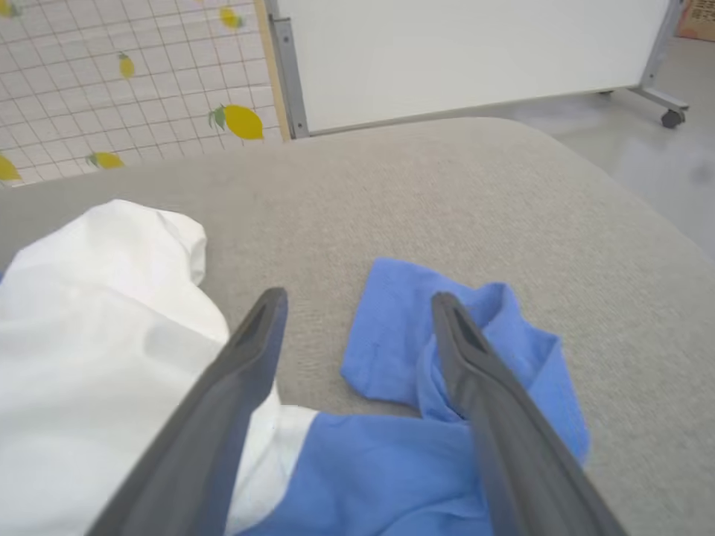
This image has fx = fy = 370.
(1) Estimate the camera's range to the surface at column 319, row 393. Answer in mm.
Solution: 198mm
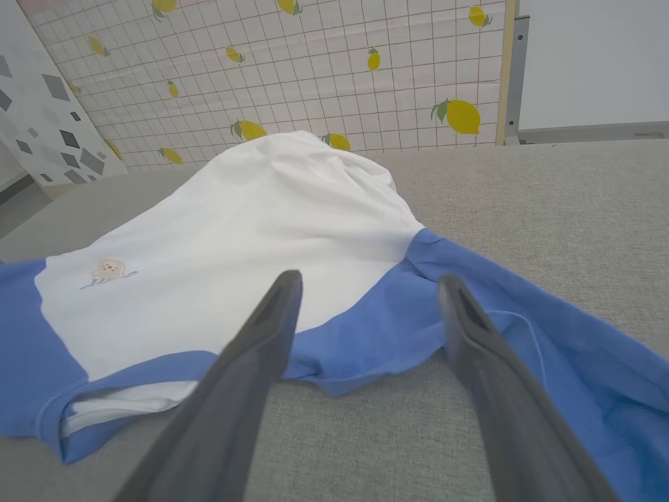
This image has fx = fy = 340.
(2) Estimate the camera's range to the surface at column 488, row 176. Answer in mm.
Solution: 338mm
